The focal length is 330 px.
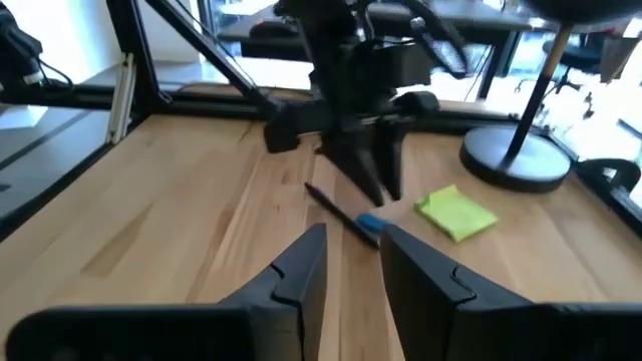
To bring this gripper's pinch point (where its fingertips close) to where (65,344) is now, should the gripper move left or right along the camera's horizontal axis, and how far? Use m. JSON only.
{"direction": "left", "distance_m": 0.039}

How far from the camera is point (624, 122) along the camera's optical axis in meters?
2.756

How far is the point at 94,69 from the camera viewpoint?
115.54 inches

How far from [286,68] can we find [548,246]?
0.702m

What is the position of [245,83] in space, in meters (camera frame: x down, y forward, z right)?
(-0.169, 0.562, -0.142)

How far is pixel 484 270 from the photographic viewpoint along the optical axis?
1.132ft

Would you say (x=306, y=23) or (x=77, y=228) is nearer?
(x=306, y=23)

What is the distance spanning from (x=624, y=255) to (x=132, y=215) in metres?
0.574

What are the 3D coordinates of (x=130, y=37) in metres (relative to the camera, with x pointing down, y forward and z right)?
(-0.231, 0.518, -0.315)

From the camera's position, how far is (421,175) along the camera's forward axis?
481 millimetres

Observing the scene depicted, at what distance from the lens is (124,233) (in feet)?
1.179

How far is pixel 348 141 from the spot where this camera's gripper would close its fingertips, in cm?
17.4

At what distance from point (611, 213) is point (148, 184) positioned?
2.038ft

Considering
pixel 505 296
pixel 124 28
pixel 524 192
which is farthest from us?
pixel 124 28

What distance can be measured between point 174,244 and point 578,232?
47.9cm

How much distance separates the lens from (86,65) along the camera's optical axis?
285.3cm

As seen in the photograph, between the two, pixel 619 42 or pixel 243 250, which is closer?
pixel 243 250

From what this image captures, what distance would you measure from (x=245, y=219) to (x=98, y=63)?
11.325 ft

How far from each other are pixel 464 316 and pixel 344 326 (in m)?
0.252

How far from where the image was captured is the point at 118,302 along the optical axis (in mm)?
291

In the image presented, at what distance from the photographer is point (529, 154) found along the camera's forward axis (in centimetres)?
49.5

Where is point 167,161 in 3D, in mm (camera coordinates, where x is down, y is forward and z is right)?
(-28, 474, -234)

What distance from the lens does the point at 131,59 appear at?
53.4 centimetres

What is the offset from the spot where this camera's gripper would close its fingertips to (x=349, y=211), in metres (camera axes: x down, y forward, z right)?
(0.019, 0.301, 0.017)

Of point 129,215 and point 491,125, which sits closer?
point 129,215

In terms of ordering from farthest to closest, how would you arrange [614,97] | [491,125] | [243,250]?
[614,97]
[491,125]
[243,250]

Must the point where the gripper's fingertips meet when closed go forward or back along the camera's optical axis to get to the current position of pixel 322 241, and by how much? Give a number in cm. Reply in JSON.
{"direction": "back", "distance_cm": 1.9}
